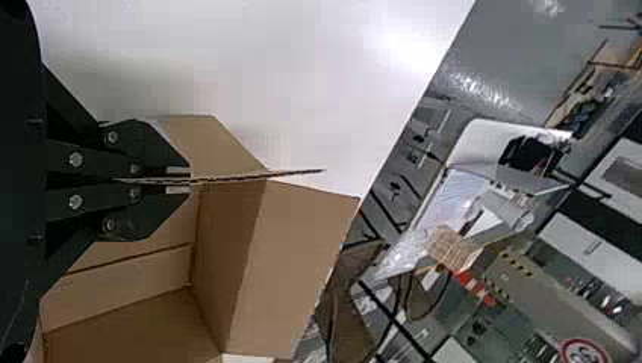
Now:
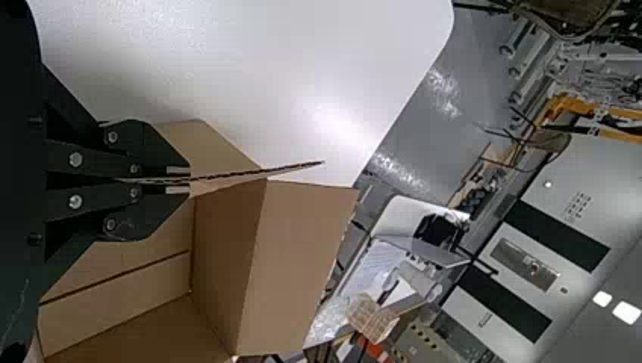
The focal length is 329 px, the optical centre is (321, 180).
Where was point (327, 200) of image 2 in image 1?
moved
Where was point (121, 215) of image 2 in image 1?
on the gripper
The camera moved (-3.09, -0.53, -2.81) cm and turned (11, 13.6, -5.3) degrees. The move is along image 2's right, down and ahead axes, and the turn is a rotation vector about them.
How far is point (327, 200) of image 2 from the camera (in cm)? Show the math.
Match in image 1: it moved, so can't triangulate
Depth by eye ≈ 29.0 cm
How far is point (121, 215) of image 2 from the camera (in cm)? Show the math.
Match in image 1: it moves with the camera, so can't triangulate
Depth by eye ≈ 13.4 cm
